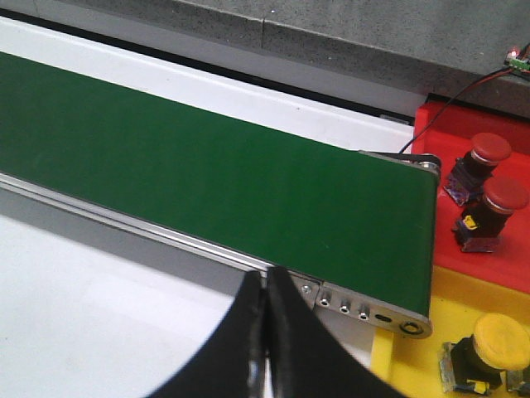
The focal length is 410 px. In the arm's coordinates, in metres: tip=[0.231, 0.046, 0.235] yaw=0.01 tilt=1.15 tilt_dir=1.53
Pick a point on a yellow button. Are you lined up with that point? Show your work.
Yellow button: at (501, 342)
Going straight down, the gripper lands: below the image
Offset right in the image ≈ 0.162 m
Offset up in the image ≈ 0.057 m
Image right, in the arm's axes = (cos(yaw), sin(yaw)) = (cos(0.01), sin(0.01)) = (1.000, 0.010)
Image up, in the arm's axes = (-sin(yaw), cos(yaw)) = (-0.010, 1.000)
Move = offset right · image right + offset up · image up = 0.162 · (1.000, 0.010) + 0.057 · (-0.010, 1.000) = (0.161, 0.059) m
New position = tip + move = (0.231, 0.046) + (0.161, 0.059) = (0.392, 0.105) m
Length of the move = √(0.161² + 0.059²) = 0.171 m
Lined up (within 0.02 m)? 0.171 ≥ 0.02, so no
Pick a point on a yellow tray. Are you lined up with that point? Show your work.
Yellow tray: at (406, 362)
Going straight down, the gripper lands: below the image
Offset right in the image ≈ 0.128 m
Offset up in the image ≈ 0.075 m
Image right, in the arm's axes = (cos(yaw), sin(yaw)) = (cos(0.01), sin(0.01)) = (1.000, 0.010)
Image up, in the arm's axes = (-sin(yaw), cos(yaw)) = (-0.010, 1.000)
Move = offset right · image right + offset up · image up = 0.128 · (1.000, 0.010) + 0.075 · (-0.010, 1.000) = (0.127, 0.076) m
New position = tip + move = (0.231, 0.046) + (0.127, 0.076) = (0.358, 0.122) m
Length of the move = √(0.127² + 0.076²) = 0.148 m
Lined up (within 0.02 m)? 0.148 ≥ 0.02, so no
